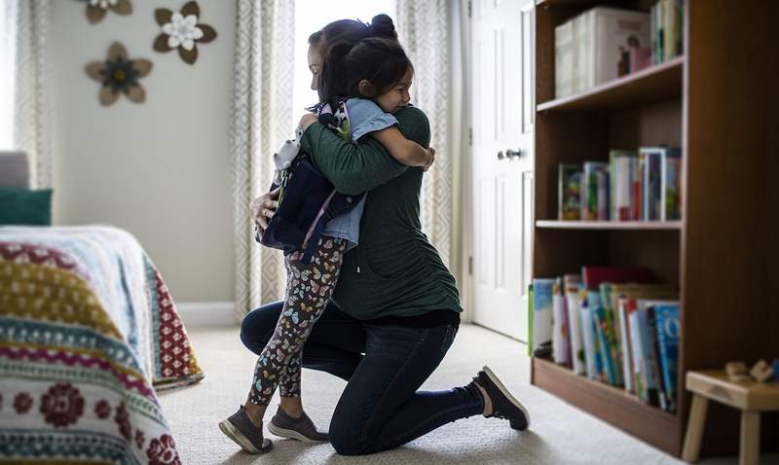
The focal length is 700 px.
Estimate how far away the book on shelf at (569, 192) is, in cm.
182.9
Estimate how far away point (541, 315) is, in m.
1.925
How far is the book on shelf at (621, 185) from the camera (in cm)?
158.4
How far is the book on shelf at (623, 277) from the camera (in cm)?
174.5
